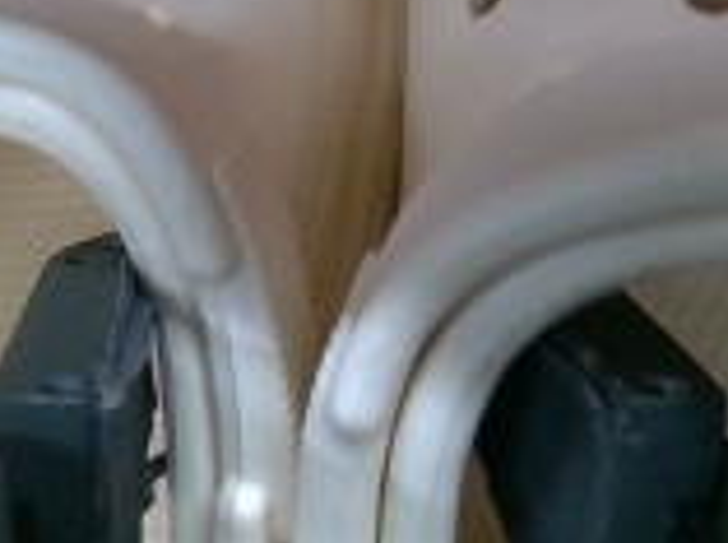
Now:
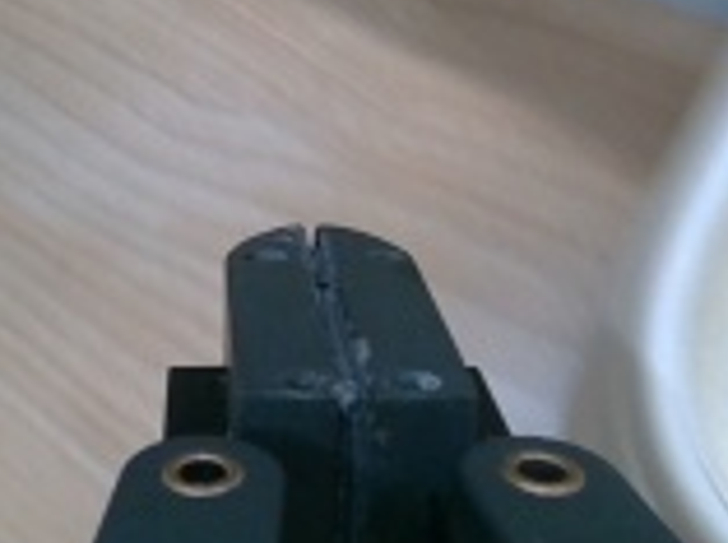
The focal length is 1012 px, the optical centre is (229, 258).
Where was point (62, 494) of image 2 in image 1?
out of view
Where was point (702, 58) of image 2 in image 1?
hidden
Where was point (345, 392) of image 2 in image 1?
on the gripper
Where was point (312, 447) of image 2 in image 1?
on the gripper
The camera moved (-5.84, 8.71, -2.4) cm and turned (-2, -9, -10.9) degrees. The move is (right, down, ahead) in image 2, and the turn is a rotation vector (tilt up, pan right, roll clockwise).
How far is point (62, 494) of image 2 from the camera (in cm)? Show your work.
In image 1: out of view, so can't triangulate
Depth ≈ 18.3 cm
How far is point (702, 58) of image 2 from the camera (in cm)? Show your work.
In image 1: hidden, so can't triangulate
Depth ≈ 19.9 cm
